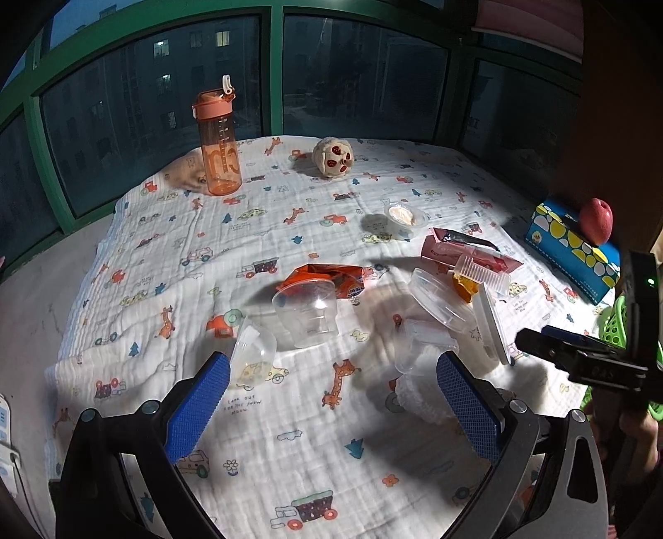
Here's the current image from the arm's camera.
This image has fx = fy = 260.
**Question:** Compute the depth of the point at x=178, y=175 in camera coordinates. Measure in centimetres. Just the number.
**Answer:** 48.2

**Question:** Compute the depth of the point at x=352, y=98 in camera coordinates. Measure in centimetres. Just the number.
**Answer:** 56.3

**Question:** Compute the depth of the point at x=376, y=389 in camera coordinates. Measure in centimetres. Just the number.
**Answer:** 22.0

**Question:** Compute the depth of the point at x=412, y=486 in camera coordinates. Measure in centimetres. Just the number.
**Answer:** 15.5

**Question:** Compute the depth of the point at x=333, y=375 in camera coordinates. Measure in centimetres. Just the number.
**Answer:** 23.0

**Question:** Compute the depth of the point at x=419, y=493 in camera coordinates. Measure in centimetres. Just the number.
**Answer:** 15.0

